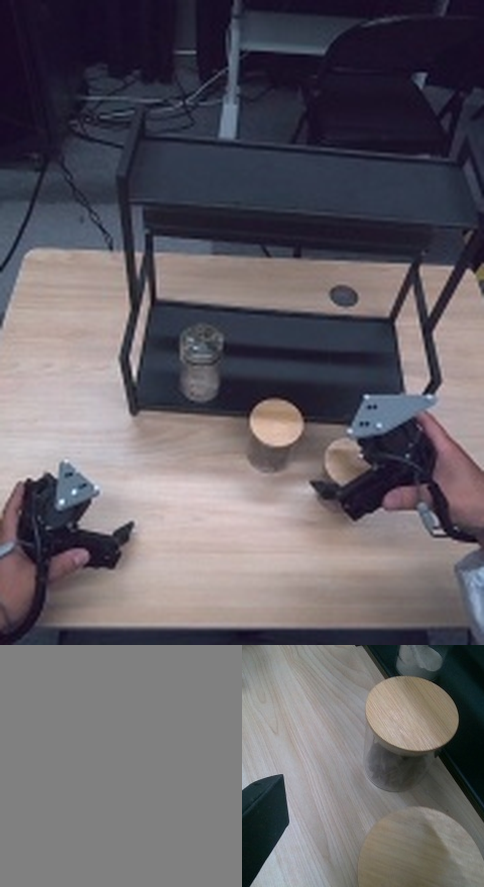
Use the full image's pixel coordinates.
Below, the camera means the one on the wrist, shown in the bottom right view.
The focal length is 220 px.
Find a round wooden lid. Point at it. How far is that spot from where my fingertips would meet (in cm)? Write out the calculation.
Where the fingertips would meet: pixel (385, 778), depth ~ 11.2 cm
Round wooden lid: pixel (419, 850), depth ~ 11.5 cm
Forward = object depth - fingertip depth = 11.5 - 11.2 = 0.3 cm
Right of the fingertips ~ 1.8 cm
Down from the fingertips ~ 3.8 cm
Straight-line distance = sqrt(forward**2 + right**2 + down**2) = sqrt(0.3**2 + 1.8**2 + 3.8**2) = 4.2 cm
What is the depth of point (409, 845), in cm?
11.6
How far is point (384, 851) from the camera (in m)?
0.114
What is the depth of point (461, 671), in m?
0.287
